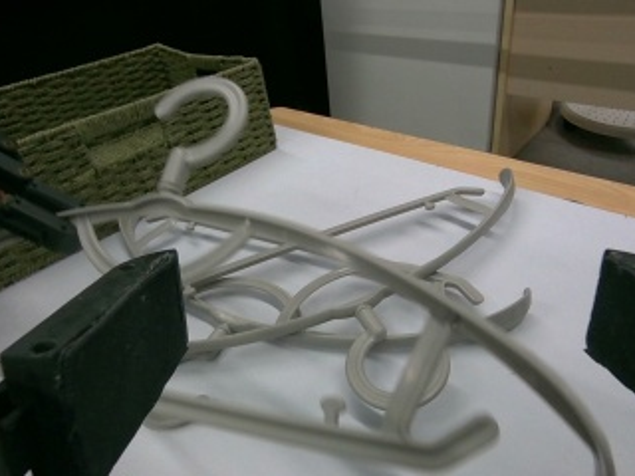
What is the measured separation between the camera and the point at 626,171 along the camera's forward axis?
57.99 inches

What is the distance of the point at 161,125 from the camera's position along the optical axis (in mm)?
483

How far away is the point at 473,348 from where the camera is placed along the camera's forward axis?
11.42 inches

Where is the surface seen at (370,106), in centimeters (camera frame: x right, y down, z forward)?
(22.2, -54.7, 177.5)

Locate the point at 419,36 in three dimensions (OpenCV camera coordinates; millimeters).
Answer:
(362, -709, 1489)

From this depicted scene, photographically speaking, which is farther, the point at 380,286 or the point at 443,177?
the point at 443,177

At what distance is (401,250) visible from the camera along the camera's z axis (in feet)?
1.27

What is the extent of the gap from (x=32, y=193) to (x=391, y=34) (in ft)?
5.05

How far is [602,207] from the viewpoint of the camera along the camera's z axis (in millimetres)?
419

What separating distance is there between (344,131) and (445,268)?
352 millimetres

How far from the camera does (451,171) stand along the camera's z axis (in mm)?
487

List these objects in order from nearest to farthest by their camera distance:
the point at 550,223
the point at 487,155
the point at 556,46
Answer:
the point at 550,223, the point at 487,155, the point at 556,46

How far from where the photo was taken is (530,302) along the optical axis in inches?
11.98

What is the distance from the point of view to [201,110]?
50.9cm

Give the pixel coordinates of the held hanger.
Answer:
[324,246]

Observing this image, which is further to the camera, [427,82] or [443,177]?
[427,82]

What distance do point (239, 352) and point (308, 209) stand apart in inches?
7.52

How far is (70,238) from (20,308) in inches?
7.64
